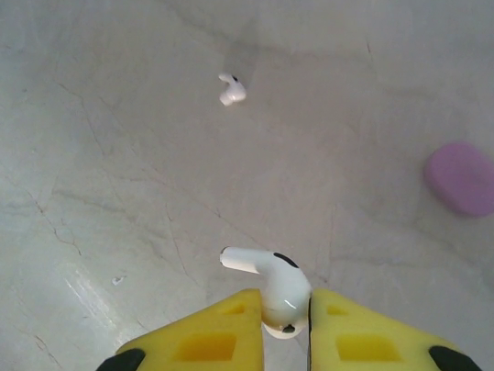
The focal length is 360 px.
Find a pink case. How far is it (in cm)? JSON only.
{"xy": [465, 178], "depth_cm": 25.9}
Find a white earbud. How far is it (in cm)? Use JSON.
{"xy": [282, 291], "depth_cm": 8.9}
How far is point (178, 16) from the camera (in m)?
0.33
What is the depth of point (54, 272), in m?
0.28
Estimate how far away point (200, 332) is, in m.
0.07
